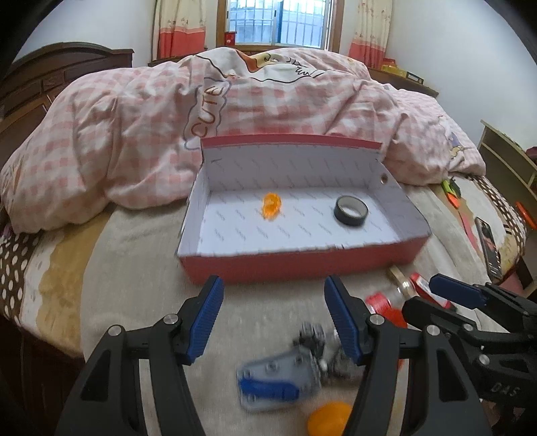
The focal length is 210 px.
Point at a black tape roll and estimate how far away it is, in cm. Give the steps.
Location: (351, 211)
Opposite edges: (334, 205), (367, 216)
Size in the image = √((367 − 334)² + (216 − 205)²) = 35 px
True size ≈ 4.7 cm
Distance from the camera = focal length × true size / size in the image = 210 × 4.7 / 35 = 28.2 cm
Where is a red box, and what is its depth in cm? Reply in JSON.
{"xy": [302, 264], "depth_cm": 18.5}
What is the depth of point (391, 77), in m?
1.599
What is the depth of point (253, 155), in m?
0.276
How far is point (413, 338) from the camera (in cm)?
6.1
